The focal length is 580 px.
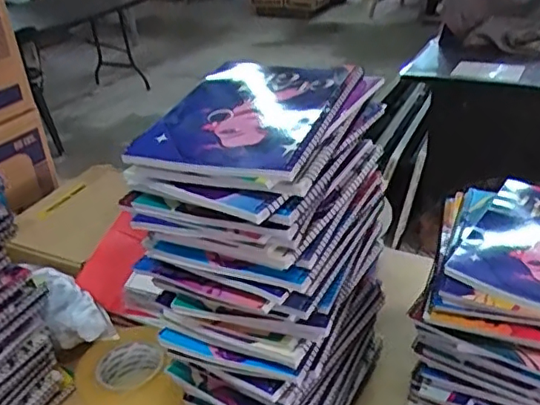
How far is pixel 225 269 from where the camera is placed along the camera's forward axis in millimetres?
484

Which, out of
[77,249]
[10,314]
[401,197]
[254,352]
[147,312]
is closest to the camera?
[254,352]

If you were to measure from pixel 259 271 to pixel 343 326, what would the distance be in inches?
7.15

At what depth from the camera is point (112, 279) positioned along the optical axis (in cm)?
88.9

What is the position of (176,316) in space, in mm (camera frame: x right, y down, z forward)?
(-89, 109, 550)

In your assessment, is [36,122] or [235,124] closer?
[235,124]

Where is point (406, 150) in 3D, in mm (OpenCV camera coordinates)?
(667, -251, 2813)

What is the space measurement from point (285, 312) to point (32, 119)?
39.71 inches

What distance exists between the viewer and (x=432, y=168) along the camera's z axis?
8.024 feet

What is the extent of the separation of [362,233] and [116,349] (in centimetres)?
39.6

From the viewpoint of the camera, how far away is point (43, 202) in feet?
3.697

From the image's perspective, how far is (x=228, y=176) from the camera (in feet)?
1.393

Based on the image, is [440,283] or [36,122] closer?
[440,283]

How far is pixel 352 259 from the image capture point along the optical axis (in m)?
0.560

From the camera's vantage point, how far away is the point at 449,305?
0.550 meters

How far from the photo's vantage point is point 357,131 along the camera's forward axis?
0.512 meters

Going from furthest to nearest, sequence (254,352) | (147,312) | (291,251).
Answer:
(147,312), (254,352), (291,251)

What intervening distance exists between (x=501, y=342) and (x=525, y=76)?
2.082m

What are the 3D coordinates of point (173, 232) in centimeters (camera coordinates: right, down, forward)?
(-8.2, 2.5, 48.6)

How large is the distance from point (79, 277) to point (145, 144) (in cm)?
45.5

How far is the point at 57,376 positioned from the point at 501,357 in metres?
0.543

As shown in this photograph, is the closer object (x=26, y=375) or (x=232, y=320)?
(x=232, y=320)

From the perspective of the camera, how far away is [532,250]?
575mm
